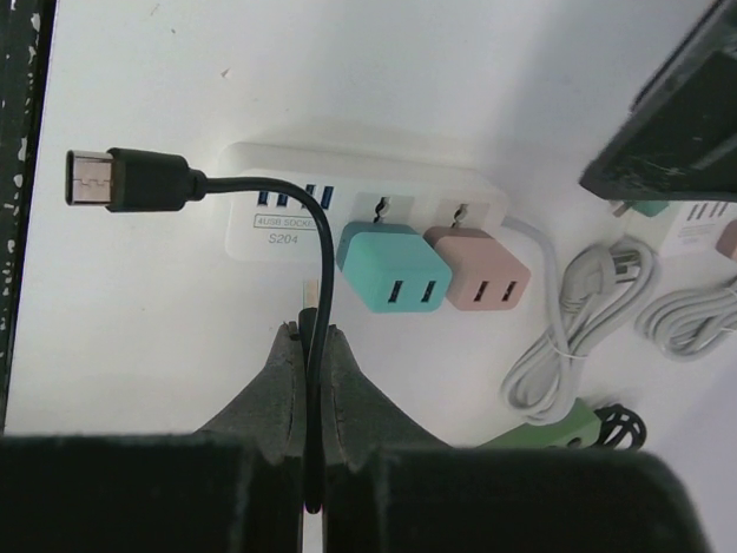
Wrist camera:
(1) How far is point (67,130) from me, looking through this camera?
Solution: Approximately 20.8 cm.
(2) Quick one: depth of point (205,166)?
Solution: Approximately 24.2 cm.
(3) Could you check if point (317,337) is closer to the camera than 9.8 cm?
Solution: No.
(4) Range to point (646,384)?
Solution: Approximately 56.4 cm.
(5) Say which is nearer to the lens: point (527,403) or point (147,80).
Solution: Point (147,80).
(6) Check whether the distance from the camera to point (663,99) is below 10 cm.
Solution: No.
